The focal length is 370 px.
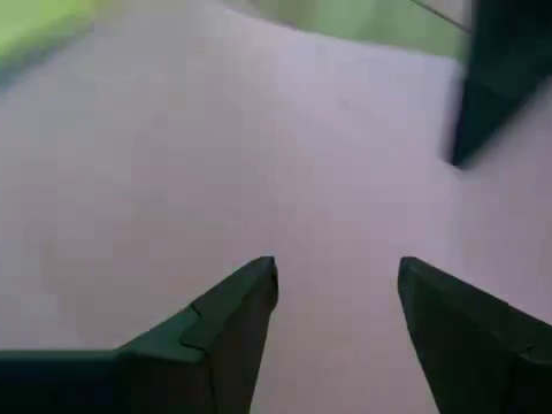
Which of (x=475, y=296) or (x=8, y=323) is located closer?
(x=475, y=296)

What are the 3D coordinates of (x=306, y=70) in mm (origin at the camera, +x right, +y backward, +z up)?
(23, -273, 100)

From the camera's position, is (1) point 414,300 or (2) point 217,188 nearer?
(1) point 414,300

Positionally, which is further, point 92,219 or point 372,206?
point 372,206

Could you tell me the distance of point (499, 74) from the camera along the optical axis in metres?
0.15

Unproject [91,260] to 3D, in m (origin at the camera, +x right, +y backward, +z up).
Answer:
(-0.088, -0.183, -0.026)

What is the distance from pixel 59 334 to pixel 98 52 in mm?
159

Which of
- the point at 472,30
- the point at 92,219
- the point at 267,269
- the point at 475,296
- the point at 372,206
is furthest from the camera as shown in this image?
the point at 372,206

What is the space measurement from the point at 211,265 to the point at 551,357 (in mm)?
165

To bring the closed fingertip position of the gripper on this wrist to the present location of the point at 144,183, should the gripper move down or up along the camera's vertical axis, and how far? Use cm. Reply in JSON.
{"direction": "up", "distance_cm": 3.3}

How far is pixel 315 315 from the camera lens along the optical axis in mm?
205

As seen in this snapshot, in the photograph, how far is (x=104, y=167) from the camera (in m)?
0.20

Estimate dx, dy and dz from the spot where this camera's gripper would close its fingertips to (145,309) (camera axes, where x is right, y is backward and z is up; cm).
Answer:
(-7.9, -7.3, -2.9)

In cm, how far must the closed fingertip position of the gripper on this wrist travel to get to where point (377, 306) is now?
12.5

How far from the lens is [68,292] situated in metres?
0.17

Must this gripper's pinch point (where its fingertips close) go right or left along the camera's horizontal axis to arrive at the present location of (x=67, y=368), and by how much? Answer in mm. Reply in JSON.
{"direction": "left", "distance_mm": 37}

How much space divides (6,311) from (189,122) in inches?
5.15

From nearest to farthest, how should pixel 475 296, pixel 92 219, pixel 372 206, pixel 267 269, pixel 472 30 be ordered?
pixel 475 296 < pixel 267 269 < pixel 472 30 < pixel 92 219 < pixel 372 206

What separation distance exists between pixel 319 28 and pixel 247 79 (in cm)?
8.9

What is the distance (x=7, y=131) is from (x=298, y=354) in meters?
0.19

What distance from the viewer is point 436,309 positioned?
3.14 inches

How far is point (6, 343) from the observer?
16.0cm

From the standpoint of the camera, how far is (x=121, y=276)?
184mm

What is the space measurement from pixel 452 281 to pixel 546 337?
2.7 centimetres

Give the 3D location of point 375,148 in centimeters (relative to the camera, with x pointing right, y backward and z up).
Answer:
(7.2, -26.4, 4.2)

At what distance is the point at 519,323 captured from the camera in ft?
0.21

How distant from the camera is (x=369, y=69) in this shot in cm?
29.4
